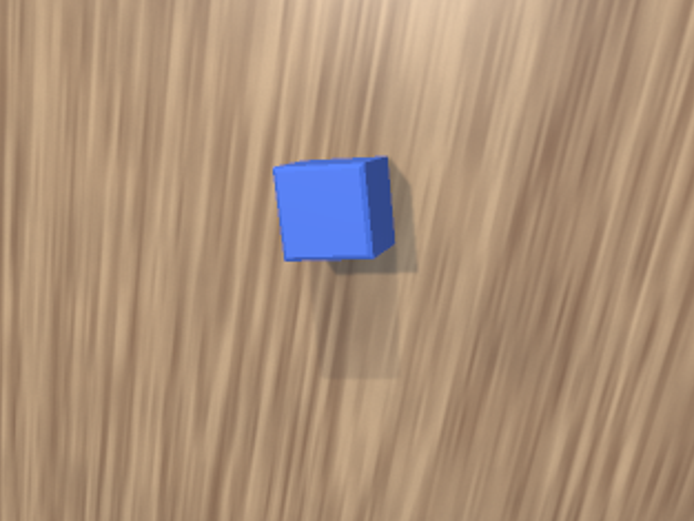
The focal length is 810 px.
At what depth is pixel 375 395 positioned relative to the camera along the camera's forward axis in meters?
0.313

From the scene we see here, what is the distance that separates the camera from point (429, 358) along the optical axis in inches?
11.92

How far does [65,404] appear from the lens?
357mm

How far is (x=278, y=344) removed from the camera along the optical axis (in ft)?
1.053

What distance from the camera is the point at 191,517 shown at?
351 mm

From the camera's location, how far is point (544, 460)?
0.296m

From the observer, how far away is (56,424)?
36.1 centimetres

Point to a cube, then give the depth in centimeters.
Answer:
(333, 209), 27.0 centimeters

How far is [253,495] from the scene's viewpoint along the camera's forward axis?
0.339 meters
